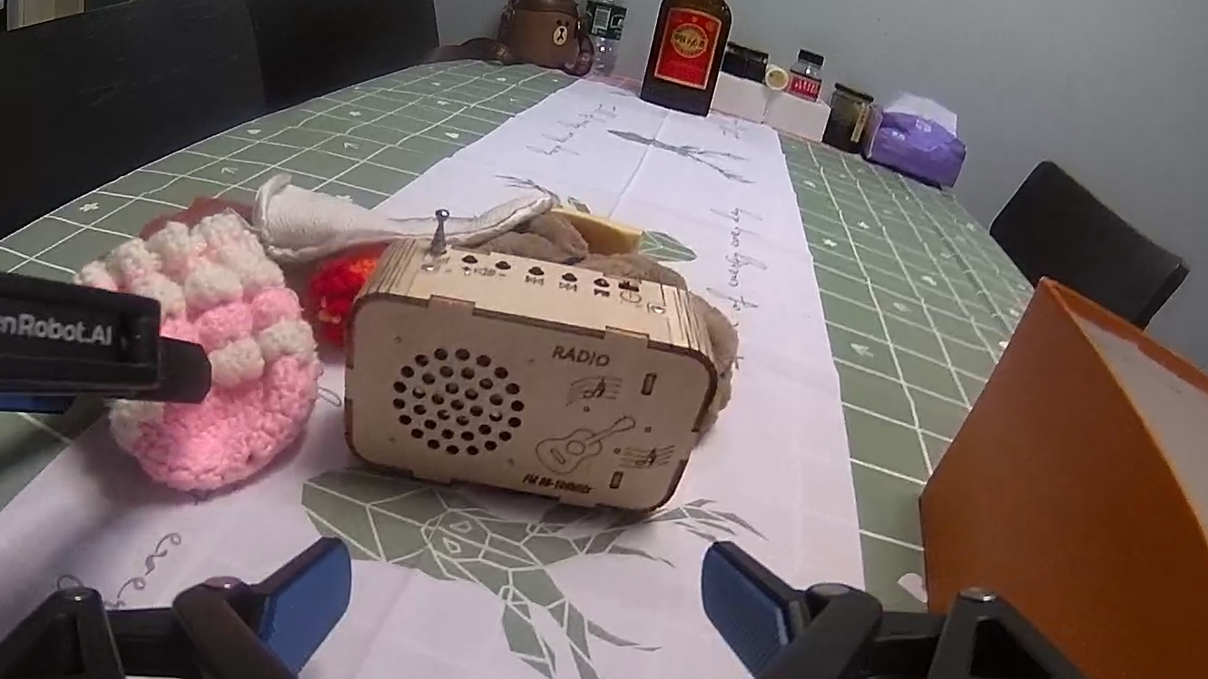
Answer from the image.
Which of the red-and-orange knitted toy or the purple tissue pack does not have the other one to its right, from the camera's view?
[1] the purple tissue pack
[2] the red-and-orange knitted toy
-> 1
If the camera image were flipped horizontally, on which side of the purple tissue pack would the red-and-orange knitted toy appear, left or right?
[1] right
[2] left
-> 1
A laser rangefinder at the camera fires one pulse that strikes both the purple tissue pack and the brown plush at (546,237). Does the reflection off the purple tissue pack come back later?
[1] no
[2] yes
-> 2
